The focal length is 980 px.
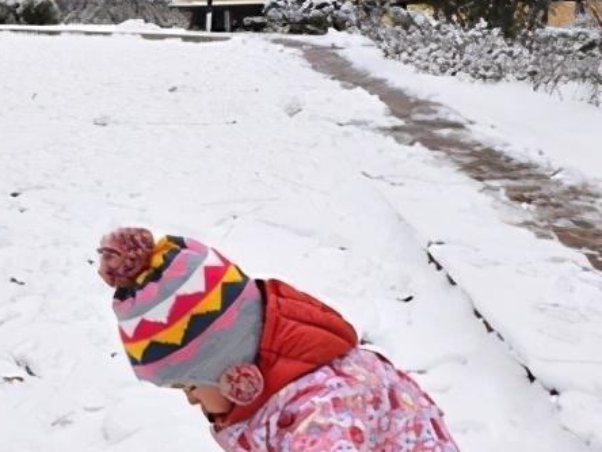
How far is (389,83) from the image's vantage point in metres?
9.39

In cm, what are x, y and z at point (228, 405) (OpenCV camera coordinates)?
(-15, 36, 195)

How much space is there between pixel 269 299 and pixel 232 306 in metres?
0.11

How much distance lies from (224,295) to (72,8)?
24.7m

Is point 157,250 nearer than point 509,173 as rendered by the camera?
Yes

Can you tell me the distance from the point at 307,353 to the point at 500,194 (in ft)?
11.6

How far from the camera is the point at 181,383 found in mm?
1884

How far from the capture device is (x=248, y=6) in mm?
24681

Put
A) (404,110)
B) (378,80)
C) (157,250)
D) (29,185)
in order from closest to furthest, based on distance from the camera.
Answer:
(157,250), (29,185), (404,110), (378,80)

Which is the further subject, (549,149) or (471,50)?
(471,50)

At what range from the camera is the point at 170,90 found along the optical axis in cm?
848

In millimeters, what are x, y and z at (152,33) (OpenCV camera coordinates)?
(-2197, -2840, 14453)

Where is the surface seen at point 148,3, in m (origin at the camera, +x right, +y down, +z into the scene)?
(-3.18, -4.62, 20.38)

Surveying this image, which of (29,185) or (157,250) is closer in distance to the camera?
(157,250)

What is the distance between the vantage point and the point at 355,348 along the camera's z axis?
6.63 feet

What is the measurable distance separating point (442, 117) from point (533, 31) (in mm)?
5409

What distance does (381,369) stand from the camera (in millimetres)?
2047

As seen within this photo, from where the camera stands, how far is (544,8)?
41.0 feet

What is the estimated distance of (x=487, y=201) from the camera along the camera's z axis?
16.7ft

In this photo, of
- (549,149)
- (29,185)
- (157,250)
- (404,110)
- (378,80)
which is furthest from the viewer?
(378,80)

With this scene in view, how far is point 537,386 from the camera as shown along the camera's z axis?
307 cm

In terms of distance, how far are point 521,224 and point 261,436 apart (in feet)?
9.88

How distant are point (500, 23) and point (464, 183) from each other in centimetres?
722
